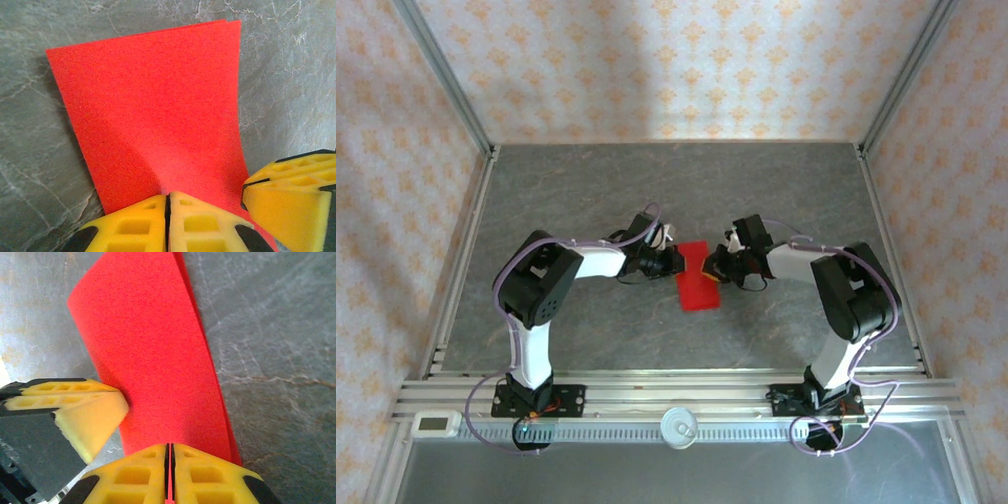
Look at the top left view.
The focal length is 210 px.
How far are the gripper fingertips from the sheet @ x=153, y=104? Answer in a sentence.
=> The sheet @ x=153, y=104 is 45 mm away.
